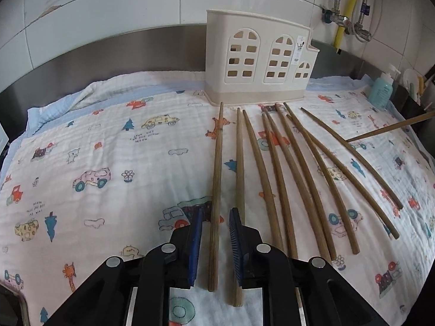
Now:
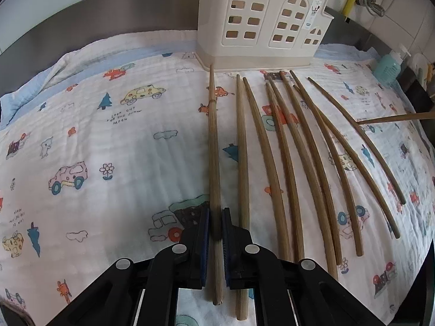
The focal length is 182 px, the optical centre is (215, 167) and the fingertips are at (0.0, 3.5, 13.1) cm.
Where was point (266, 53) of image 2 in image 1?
[262, 88]
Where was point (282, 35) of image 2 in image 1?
[274, 72]
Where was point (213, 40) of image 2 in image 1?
[218, 79]
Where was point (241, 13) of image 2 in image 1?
[238, 55]
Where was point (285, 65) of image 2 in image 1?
[280, 98]
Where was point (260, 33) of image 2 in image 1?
[256, 71]
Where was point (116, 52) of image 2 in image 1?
[137, 86]
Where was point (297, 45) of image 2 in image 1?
[288, 79]
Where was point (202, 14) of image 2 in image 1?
[209, 57]
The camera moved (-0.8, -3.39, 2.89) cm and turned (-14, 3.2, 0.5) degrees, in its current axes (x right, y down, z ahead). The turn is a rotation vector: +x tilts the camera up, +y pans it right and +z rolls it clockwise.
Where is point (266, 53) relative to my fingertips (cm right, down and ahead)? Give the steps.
In image 1: (262, 88)
Lens distortion: too large to triangulate
Depth by eye ≈ 19.3 cm
Right of the camera ≈ 6.5 cm
Down from the camera ≈ -14.6 cm
Offset = (right, down, depth) - fingertips = (6.5, -14.6, 19.3) - (0.0, 3.5, 13.1) = (6.5, -18.1, 6.2) cm
If I closed now, would that point be between the fingertips? no
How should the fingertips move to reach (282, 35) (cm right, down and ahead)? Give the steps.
In image 1: (274, 72)
Lens distortion: too large to triangulate
Depth by eye ≈ 17.1 cm
Right of the camera ≈ 8.3 cm
Down from the camera ≈ -16.4 cm
Offset = (right, down, depth) - fingertips = (8.3, -16.4, 17.1) - (0.0, 3.5, 13.1) = (8.3, -19.9, 4.0) cm
If I closed now, would that point be between the fingertips? no
